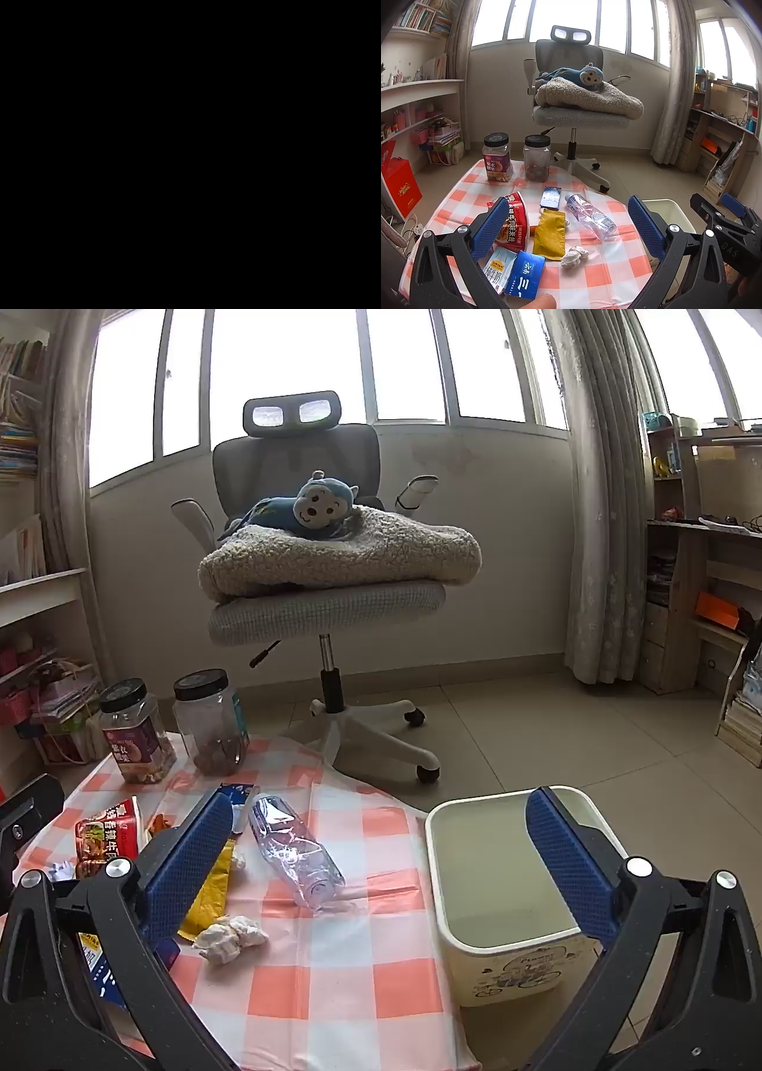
Input: delta depth the yellow wrapper at pixel 551,234 vs the checked tablecloth at pixel 595,273?
Output: Approx. 72 millimeters.
Input: Depth check: which is nearer the camera, the crumpled white tissue at pixel 574,257 or the small dark blue box at pixel 551,194?
Output: The crumpled white tissue.
Input: With the red noodle packet at pixel 514,221 as zero, what's the depth of the grey office chair at pixel 578,114?
Output: Approx. 316 millimeters.
Input: Distance from the grey office chair at pixel 578,114 to the milk carton at pixel 499,271?
Output: Approx. 588 millimeters.
